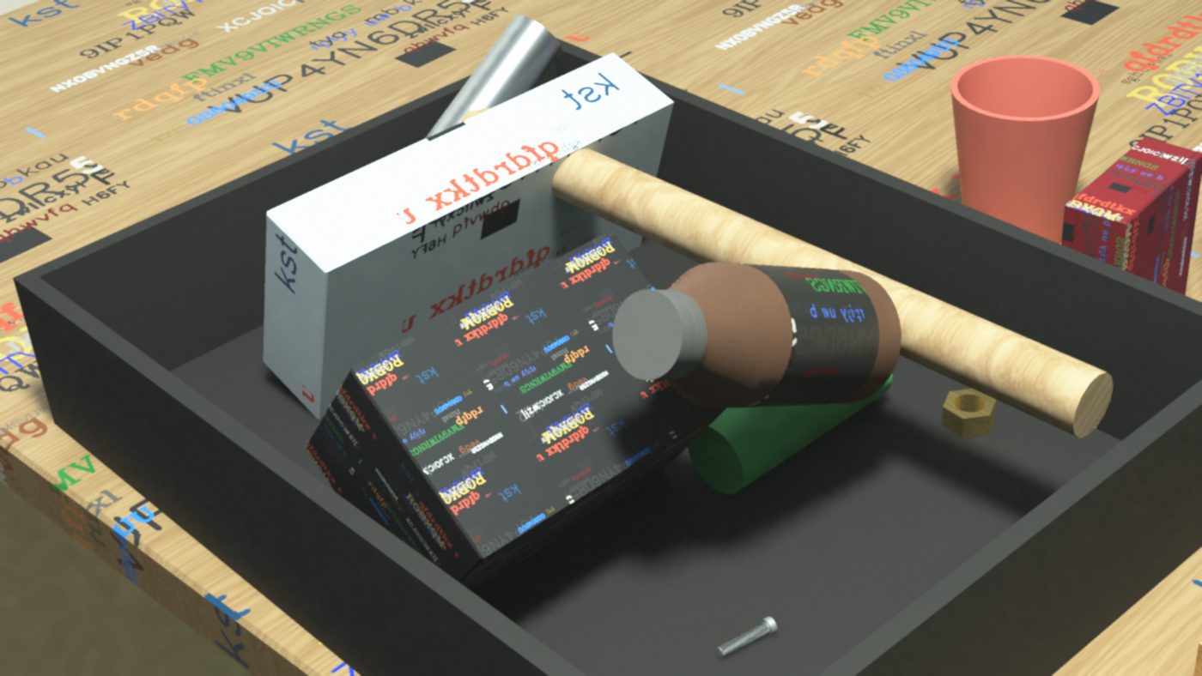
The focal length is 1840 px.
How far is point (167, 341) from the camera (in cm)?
81.7
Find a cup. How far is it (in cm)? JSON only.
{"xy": [1022, 151], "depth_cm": 82.5}
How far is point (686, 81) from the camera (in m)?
1.04
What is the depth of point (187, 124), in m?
1.03
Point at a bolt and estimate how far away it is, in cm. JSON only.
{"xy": [748, 636], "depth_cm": 65.4}
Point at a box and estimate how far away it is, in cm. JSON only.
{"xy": [506, 419], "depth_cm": 64.5}
